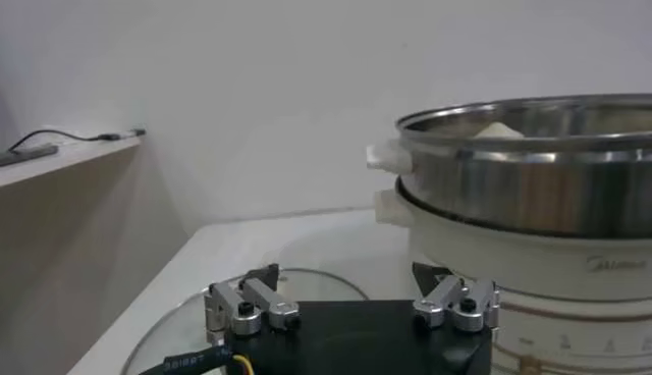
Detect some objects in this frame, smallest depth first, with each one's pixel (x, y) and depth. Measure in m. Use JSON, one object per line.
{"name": "metal steamer pot", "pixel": [575, 166], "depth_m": 0.225}
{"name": "white electric cooker", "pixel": [568, 306], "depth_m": 0.264}
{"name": "glass lid", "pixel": [181, 329], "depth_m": 0.416}
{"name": "black power strip", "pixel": [12, 157], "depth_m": 0.492}

